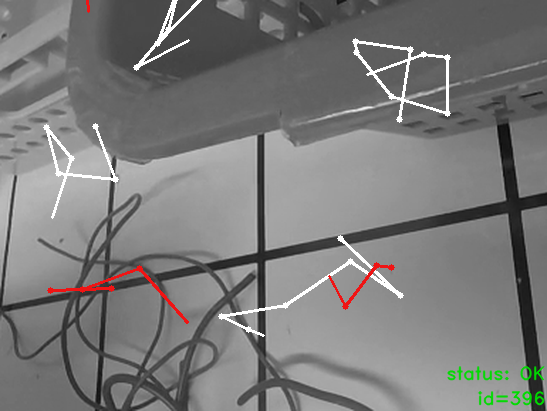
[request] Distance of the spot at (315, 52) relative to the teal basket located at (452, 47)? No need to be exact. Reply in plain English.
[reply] ~22 mm
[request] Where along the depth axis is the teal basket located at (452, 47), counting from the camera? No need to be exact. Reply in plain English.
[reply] It's about 71 mm away.
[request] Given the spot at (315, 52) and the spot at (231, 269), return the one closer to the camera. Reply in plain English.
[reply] The spot at (315, 52) is closer to the camera.
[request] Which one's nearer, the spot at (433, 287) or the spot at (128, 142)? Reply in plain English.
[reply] The spot at (128, 142) is the nearer one.
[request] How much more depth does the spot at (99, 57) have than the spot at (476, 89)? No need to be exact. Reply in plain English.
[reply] 53 mm behind.
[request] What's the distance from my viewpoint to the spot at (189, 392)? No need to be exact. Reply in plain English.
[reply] The spot at (189, 392) sits about 230 mm away.
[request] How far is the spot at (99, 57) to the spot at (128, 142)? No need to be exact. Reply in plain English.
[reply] Somewhere around 25 mm.
